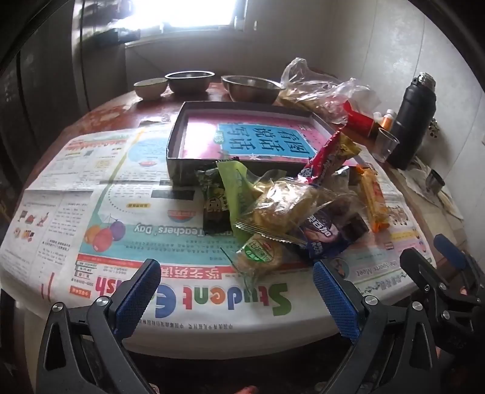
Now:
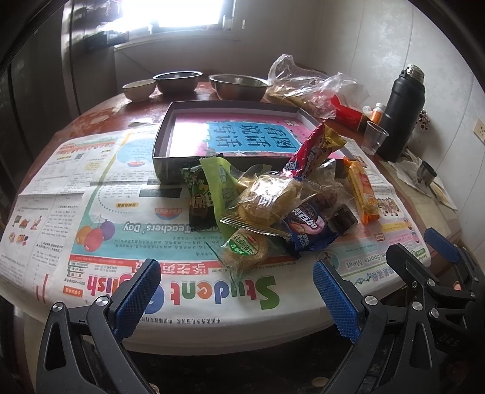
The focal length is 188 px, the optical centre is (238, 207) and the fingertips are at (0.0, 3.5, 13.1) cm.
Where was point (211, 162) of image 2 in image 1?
[227, 166]
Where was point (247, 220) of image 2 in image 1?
[263, 226]
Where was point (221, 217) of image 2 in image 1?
[237, 222]
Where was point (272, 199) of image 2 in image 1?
[290, 207]
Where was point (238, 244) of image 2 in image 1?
[253, 250]
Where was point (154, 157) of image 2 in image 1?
[167, 158]
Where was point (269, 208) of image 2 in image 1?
[286, 215]
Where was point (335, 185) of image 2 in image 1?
[349, 193]
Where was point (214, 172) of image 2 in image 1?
[230, 176]
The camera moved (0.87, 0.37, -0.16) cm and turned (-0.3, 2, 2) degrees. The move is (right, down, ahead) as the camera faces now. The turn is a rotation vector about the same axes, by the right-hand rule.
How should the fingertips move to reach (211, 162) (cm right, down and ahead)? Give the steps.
In image 1: (227, 166)
Lens distortion: small
Without the rotation = (227, 166) rotated by (0.3, -2, -2) degrees = (219, 165)
Disparity in x = 219 - 211 = 8 px, too small to triangulate
Depth by eye ≈ 17.1 cm
Right of the camera ≈ -2.6 cm
Down from the camera ≈ -4.2 cm
From the fingertips = (right, down, depth) - fingertips = (-2.6, -4.2, 17.1) - (0.0, 3.5, 13.1) = (-2.6, -7.7, 4.0) cm
Would the fingertips close on that exact spot? no
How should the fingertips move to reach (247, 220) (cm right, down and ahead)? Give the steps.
In image 1: (263, 226)
Lens distortion: small
Without the rotation = (263, 226) rotated by (0.3, -2, -2) degrees = (257, 224)
Disparity in x = 257 - 247 = 10 px
Pixels from centre = 257 - 238 = 19 px
Depth = (focal length · move right - pixels from centre · move ahead) / disparity = (188 · 0.87 - 19 · (-0.16)) / 10 = (163.56 - (-3.04)) / 10 = 166.6 / 10 = 16.7 cm
Right of the camera = (x - centre x) · depth / focal length = (247 - 238) · 16.7 / 188 = 0.8 cm
Down from the camera = (y - centre y) · depth / focal length = (220 - 207) · 16.7 / 188 = 1.2 cm
From the fingertips = (right, down, depth) - fingertips = (0.8, 1.2, 16.7) - (0.0, 3.5, 13.1) = (0.8, -2.3, 3.6) cm
Would the fingertips close on that exact spot? no
